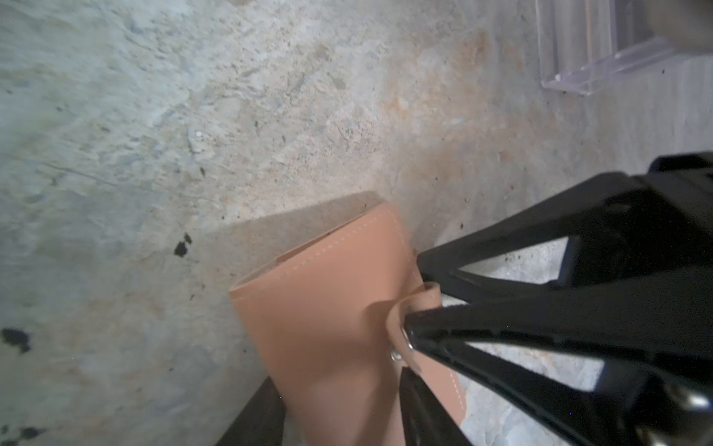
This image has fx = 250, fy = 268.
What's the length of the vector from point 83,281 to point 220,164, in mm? 51mm
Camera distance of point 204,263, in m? 0.085m
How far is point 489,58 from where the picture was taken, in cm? 14.5cm
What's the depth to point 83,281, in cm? 7.3cm
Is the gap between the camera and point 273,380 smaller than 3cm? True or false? false
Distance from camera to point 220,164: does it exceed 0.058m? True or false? true
